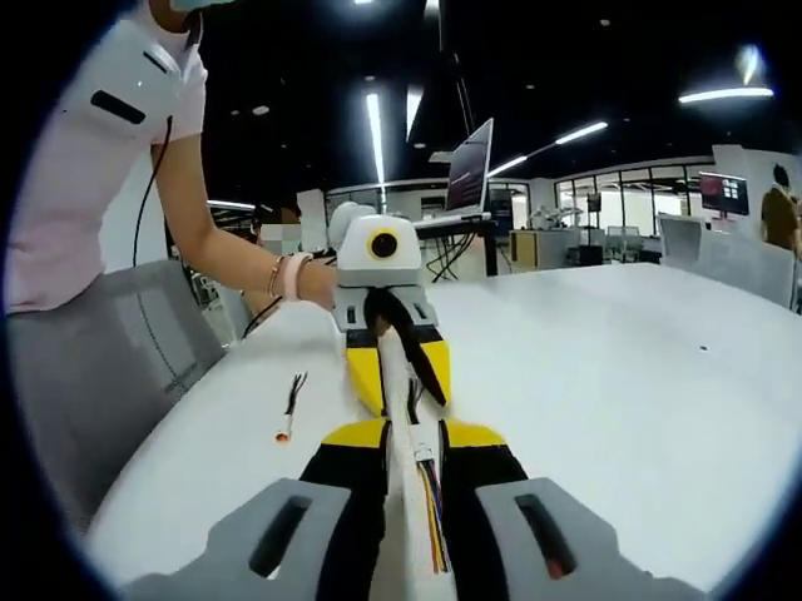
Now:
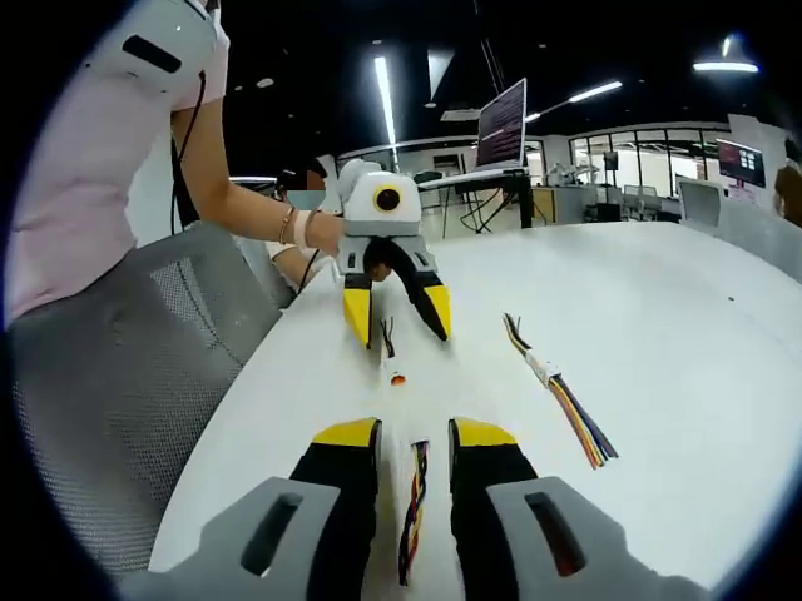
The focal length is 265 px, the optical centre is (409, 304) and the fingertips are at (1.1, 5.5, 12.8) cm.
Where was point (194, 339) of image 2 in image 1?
[148, 364]
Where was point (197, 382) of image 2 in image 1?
[146, 401]
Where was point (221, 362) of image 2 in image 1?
[169, 386]
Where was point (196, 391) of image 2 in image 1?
[144, 408]
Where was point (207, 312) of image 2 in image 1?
[161, 341]
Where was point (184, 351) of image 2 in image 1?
[138, 372]
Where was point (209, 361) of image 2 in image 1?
[160, 384]
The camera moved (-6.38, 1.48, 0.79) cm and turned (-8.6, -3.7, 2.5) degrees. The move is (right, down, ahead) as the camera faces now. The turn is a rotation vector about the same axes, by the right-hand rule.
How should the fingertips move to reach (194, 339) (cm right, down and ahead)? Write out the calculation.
In image 1: (148, 364)
Lens distortion: too large to triangulate
Depth by eye ≈ 18.9 cm
Right of the camera ≈ -20.4 cm
Down from the camera ≈ 3.4 cm
Offset = (right, down, depth) − fingertips = (-20.4, 3.4, 18.9) − (1.1, 5.5, 12.8) = (-21.5, -2.1, 6.1) cm
Between the fingers? no
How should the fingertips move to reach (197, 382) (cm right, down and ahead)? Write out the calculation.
In image 1: (146, 401)
Lens distortion: too large to triangulate
Depth by eye ≈ 16.9 cm
Right of the camera ≈ -18.5 cm
Down from the camera ≈ 6.9 cm
Offset = (right, down, depth) − fingertips = (-18.5, 6.9, 16.9) − (1.1, 5.5, 12.8) = (-19.6, 1.4, 4.1) cm
Between the fingers? no
